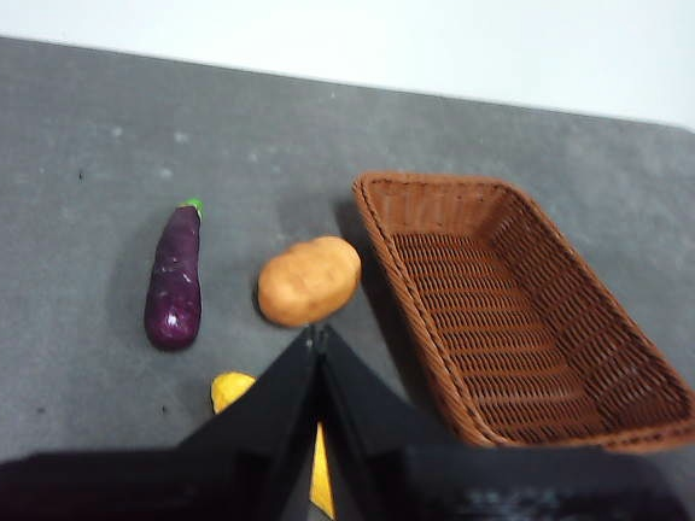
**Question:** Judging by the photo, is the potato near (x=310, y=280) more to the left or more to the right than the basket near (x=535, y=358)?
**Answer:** left

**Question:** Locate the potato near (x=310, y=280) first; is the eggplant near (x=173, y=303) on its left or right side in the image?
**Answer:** left

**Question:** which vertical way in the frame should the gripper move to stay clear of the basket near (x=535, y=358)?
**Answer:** up

